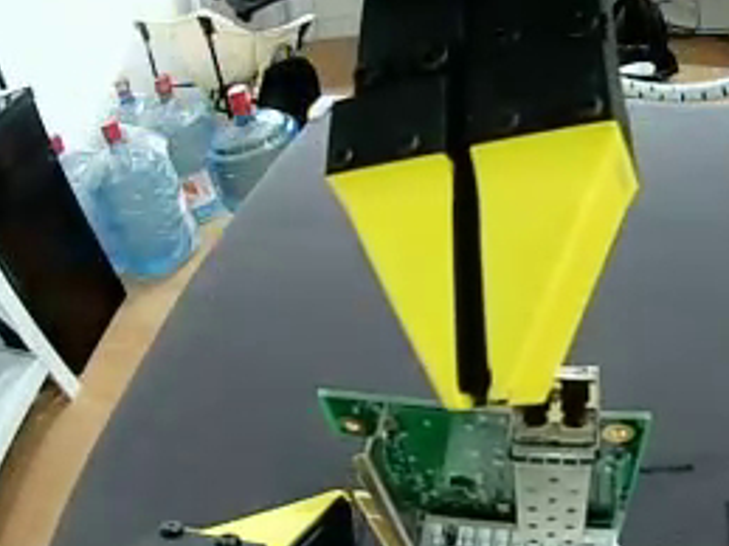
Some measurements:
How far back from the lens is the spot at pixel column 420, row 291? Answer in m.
0.09 meters.
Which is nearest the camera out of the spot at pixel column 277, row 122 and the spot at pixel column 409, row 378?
The spot at pixel column 409, row 378.
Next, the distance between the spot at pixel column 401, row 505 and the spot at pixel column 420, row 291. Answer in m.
0.07 meters.
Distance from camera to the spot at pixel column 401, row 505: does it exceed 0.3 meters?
No.
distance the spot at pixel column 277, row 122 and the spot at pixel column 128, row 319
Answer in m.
0.73 meters.
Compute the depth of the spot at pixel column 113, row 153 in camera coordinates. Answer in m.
1.64 meters.
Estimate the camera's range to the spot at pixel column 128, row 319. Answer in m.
1.71 meters.
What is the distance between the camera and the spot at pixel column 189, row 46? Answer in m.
1.87 meters.
